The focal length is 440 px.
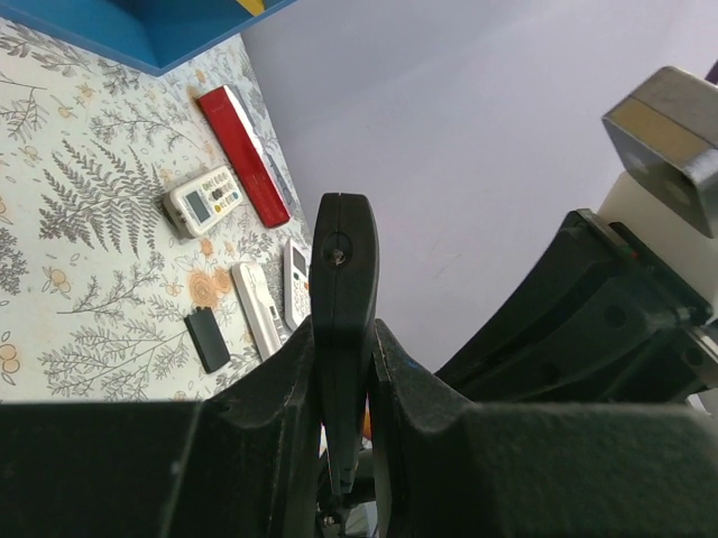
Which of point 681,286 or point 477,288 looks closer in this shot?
point 681,286

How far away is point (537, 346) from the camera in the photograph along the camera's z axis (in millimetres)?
171

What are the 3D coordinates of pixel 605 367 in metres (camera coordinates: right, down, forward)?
(0.089, 0.033, 0.153)

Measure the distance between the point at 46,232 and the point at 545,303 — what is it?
0.994 ft

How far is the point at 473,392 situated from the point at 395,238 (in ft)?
2.076

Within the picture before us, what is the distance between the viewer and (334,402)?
0.098 m

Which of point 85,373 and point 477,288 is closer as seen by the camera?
point 85,373

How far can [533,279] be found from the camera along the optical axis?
179 millimetres

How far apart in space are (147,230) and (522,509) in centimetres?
40.3

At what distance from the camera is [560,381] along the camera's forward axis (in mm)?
160

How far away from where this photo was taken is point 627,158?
15.0 centimetres

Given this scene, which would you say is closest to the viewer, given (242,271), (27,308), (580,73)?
(27,308)

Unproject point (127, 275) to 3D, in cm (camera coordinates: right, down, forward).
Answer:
(-17.5, 0.2, 34.3)

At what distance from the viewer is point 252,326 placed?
48.5cm

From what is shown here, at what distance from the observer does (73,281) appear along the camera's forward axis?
29.5 centimetres

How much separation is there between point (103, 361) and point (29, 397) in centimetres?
5.5

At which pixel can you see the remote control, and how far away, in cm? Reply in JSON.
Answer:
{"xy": [297, 287], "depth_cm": 60.0}

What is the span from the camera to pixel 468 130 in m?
0.750
